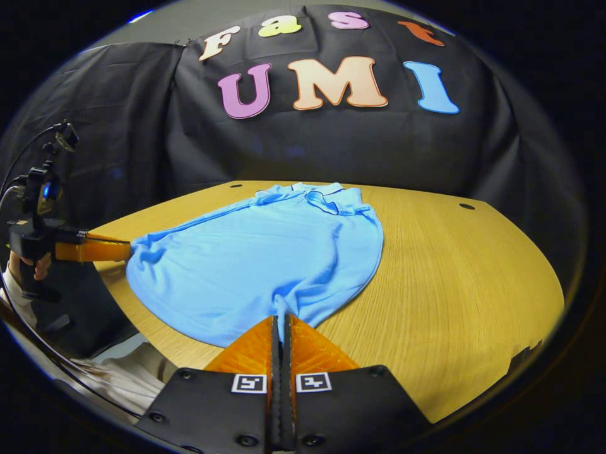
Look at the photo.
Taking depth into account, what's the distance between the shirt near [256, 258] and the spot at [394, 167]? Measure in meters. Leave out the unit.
0.645
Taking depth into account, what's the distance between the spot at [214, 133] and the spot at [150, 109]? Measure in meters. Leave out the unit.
0.452
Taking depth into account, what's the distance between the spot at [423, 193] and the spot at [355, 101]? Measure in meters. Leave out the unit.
0.452
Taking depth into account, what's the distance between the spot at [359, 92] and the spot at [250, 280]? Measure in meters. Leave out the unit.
0.783
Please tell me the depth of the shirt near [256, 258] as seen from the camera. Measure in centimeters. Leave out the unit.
27.0
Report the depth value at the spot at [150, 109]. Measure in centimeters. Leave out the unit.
65.7
